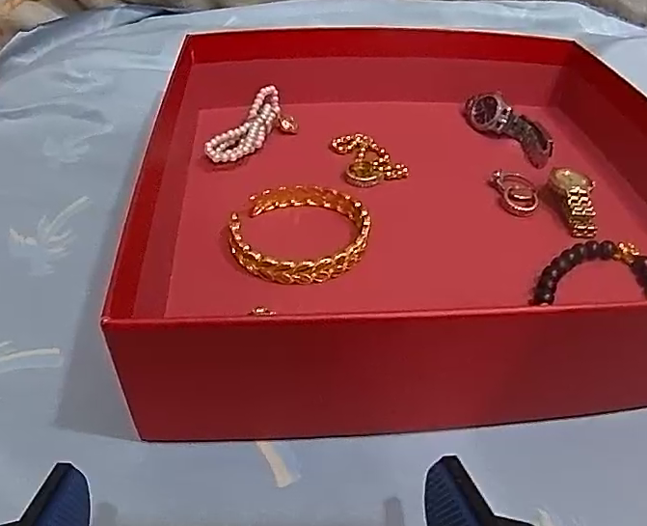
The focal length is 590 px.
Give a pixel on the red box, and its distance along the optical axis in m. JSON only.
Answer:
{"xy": [464, 368], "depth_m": 0.153}

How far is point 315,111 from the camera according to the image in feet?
1.12

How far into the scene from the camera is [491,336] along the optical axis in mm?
146

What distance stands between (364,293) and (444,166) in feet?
0.36

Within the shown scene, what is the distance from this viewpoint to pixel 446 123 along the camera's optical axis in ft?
1.11

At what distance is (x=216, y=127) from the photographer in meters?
0.33

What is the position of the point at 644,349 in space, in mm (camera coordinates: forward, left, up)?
(157, -97, -24)

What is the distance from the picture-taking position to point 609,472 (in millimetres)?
159

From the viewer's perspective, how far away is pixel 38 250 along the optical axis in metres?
0.24

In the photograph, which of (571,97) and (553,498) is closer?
(553,498)

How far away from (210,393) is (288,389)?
0.068ft

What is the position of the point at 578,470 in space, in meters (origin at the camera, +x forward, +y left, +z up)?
(0.160, -0.079, -0.060)

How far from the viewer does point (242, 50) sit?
328mm

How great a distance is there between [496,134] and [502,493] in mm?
228

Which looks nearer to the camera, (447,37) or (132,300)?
(132,300)

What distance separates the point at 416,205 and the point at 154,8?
1.129ft

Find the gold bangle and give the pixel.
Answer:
[299,237]

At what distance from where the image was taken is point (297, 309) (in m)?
0.21

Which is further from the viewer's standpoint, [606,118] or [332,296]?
[606,118]
